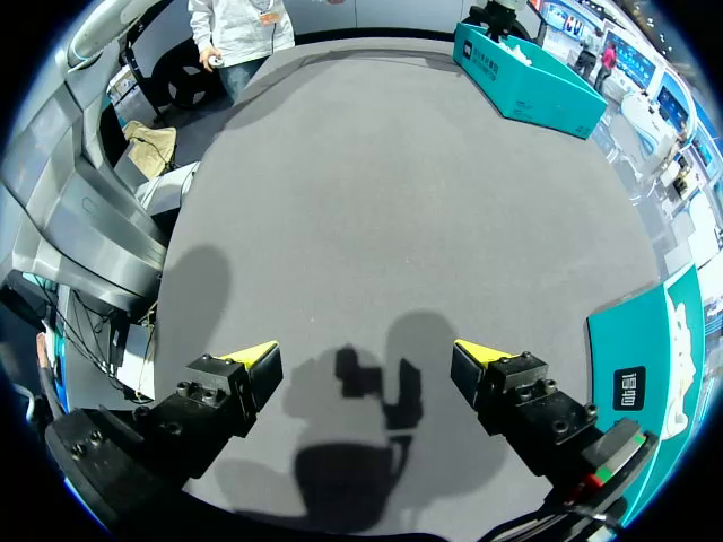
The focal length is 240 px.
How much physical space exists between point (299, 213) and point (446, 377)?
0.844ft

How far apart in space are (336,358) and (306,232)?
5.96 inches

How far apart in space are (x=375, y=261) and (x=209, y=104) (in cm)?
281.7

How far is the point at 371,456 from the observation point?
0.18 meters

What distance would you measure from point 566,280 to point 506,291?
0.356 feet

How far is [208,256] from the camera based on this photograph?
0.911 ft

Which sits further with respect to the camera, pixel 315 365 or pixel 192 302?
pixel 192 302

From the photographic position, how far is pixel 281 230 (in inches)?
11.28

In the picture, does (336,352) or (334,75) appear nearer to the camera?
(336,352)

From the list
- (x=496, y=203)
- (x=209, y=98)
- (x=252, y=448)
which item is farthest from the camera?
(x=209, y=98)

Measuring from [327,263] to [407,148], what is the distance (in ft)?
0.70

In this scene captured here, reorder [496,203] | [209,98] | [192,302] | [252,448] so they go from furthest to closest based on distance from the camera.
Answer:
[209,98], [496,203], [192,302], [252,448]

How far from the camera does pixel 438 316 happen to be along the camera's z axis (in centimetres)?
23.7

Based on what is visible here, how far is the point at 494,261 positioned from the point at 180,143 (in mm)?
2532

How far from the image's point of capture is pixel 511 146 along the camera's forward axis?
33.7 cm

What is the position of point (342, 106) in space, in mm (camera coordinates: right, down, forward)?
(-46, -295, 390)

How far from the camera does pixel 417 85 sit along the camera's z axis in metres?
0.42

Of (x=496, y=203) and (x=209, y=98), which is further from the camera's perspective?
(x=209, y=98)

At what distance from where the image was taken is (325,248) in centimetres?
27.4

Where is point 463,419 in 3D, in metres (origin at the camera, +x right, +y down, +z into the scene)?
(0.099, 0.163, 0.191)

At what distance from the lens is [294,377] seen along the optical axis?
21.8 centimetres

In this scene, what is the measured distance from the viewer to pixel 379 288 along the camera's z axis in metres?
0.25

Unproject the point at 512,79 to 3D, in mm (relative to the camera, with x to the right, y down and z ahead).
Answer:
(280, -348, 296)
